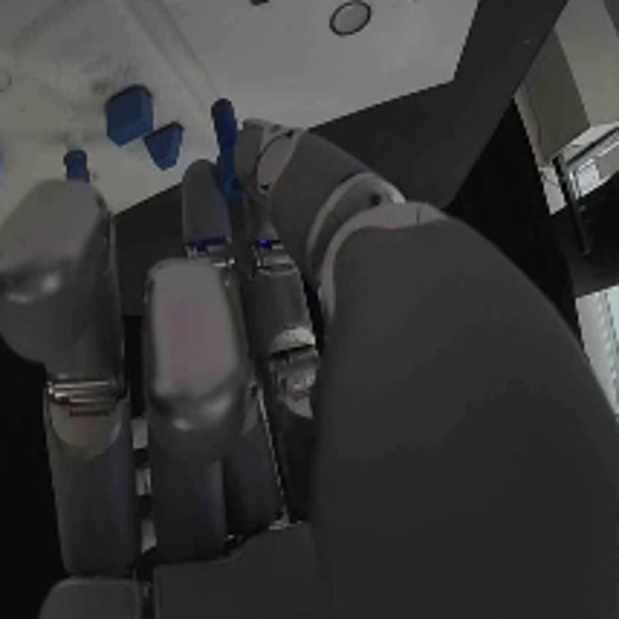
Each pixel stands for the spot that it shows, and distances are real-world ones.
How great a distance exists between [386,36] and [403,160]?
213 millimetres

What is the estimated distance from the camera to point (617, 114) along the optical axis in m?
1.16

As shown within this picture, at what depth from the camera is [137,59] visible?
16.1 centimetres

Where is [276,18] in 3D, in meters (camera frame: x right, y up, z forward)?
(-0.018, 0.110, 0.166)

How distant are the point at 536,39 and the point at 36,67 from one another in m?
0.33

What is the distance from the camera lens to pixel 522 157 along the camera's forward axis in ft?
4.49

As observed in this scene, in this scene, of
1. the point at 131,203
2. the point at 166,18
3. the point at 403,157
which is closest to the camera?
the point at 166,18

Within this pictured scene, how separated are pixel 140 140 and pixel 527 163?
5.118 ft

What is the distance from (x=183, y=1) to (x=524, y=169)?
5.166 feet

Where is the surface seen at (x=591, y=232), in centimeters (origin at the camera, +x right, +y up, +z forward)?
(120.3, 25.8, 138.0)

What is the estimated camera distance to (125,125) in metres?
0.17

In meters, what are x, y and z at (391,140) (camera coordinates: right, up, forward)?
(0.077, 0.129, 0.351)

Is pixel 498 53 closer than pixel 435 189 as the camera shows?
Yes

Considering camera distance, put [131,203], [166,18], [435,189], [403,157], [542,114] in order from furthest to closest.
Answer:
[542,114]
[435,189]
[403,157]
[131,203]
[166,18]

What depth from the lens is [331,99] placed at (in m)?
0.25

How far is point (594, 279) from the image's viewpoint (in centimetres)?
138.2

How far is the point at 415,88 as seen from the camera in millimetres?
271

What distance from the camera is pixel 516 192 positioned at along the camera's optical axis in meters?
1.38

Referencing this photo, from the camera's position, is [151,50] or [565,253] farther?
[565,253]

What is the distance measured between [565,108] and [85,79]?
5.290 feet

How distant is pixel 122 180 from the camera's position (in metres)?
0.26

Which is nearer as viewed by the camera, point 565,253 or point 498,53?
point 498,53

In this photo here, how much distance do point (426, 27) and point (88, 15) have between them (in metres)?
0.18
